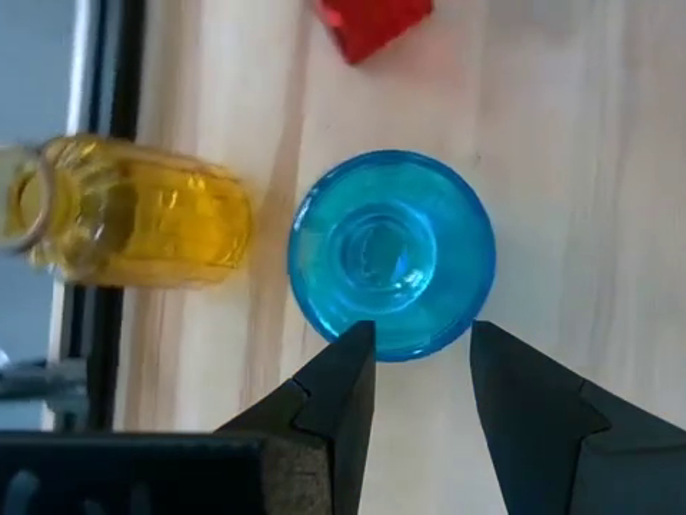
What depth would a depth sensor at the camera report for point [336, 158], in mm? Tell me briefly.
Answer: That's 237 mm.
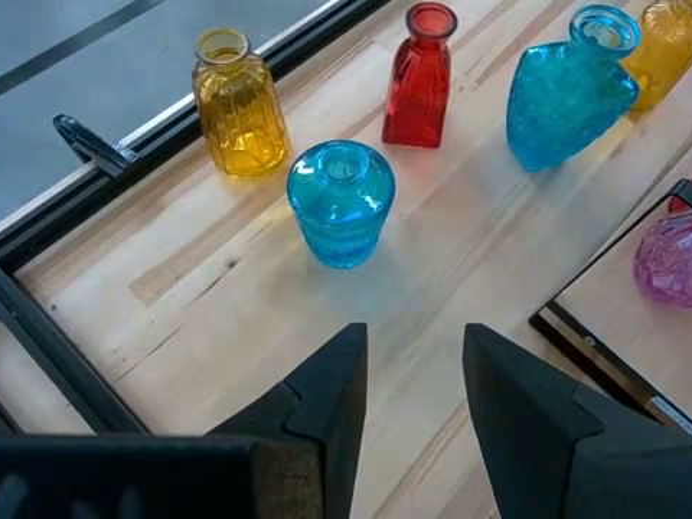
What depth would a depth sensor at the camera report for point [307, 154], in mm? Tell me briefly.
Answer: That's 299 mm.
